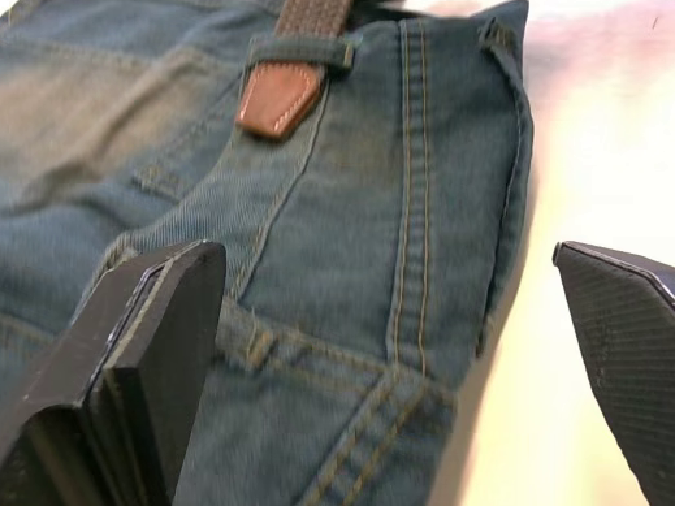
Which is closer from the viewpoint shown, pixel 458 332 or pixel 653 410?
pixel 653 410

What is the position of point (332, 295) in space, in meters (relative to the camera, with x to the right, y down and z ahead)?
(-0.002, 0.014, 0.163)

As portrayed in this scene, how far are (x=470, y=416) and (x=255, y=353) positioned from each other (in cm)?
6.5

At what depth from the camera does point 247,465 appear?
0.133 meters

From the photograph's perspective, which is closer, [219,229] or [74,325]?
[74,325]

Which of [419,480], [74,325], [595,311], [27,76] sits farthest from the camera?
[27,76]

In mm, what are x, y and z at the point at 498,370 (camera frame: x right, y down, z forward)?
(49, 35, 155)

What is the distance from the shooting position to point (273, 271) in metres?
0.171

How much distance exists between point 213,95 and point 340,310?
0.464ft

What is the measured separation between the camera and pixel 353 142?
8.12 inches

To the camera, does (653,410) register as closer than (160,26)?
Yes

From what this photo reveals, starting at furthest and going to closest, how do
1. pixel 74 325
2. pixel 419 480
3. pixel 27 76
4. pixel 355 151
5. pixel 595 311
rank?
pixel 27 76
pixel 355 151
pixel 419 480
pixel 595 311
pixel 74 325

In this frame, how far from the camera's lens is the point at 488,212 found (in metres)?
0.175

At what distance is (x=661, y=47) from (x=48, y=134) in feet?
0.944

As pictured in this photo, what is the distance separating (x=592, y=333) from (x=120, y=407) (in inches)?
3.02

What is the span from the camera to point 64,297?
17.1 cm

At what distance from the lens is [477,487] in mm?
136

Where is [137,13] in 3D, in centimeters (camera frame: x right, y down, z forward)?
(-11.9, -14.2, 30.1)

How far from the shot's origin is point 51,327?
0.552 feet

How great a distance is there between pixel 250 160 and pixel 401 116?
64mm

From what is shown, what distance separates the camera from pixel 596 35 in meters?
0.236

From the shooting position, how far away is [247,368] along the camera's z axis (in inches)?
5.93

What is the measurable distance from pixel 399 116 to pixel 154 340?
16.2 cm
